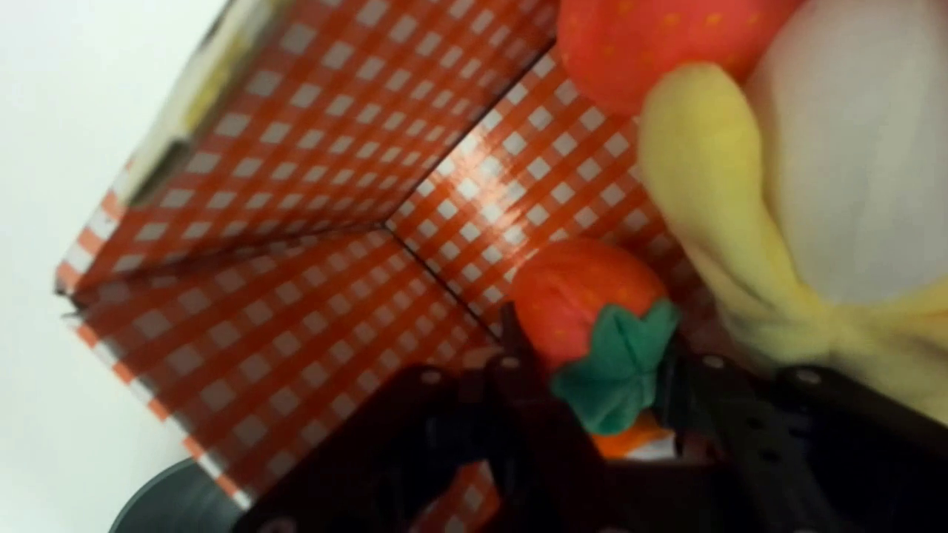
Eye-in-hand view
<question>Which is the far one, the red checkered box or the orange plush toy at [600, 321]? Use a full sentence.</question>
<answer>Comparing the orange plush toy at [600, 321] and the red checkered box, the more distant object is the red checkered box.</answer>
